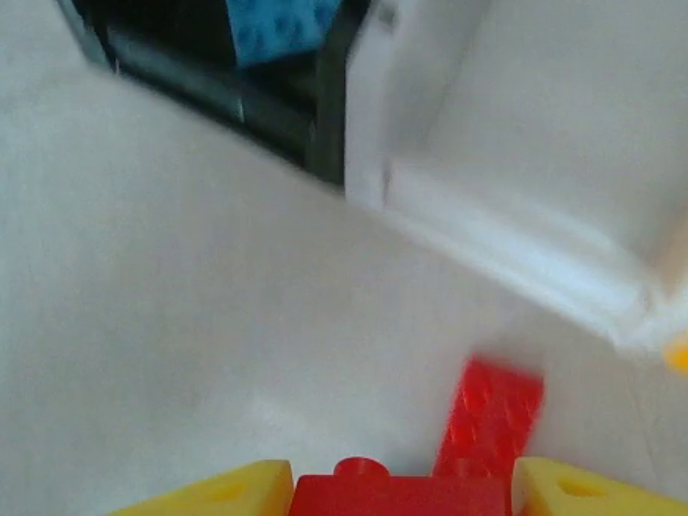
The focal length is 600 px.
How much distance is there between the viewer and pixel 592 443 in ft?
0.748

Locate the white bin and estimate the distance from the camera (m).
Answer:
[597, 96], 0.213 m

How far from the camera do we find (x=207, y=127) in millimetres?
269

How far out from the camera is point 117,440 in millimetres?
305

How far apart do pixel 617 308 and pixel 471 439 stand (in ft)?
0.244

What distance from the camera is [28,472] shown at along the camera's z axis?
1.074 ft

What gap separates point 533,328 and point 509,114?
0.083 meters

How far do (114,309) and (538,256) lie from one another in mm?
205

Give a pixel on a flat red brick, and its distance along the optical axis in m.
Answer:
[490,422], 0.219 m

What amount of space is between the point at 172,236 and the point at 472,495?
0.748ft

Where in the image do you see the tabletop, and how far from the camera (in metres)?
(140, 293), 0.290 metres

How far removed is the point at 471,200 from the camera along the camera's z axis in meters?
0.191

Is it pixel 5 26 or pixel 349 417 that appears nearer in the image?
pixel 349 417

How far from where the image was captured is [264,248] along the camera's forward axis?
26.6 centimetres

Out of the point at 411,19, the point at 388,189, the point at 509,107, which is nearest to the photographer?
the point at 411,19

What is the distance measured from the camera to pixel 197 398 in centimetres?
28.7

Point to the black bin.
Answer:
(140, 5)

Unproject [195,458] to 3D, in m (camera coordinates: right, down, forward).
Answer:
(-0.071, 0.096, 0.291)

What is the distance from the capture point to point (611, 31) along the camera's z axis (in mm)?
209

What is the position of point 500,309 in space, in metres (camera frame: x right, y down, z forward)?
(0.062, 0.021, 0.235)

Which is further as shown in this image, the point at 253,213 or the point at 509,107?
the point at 253,213
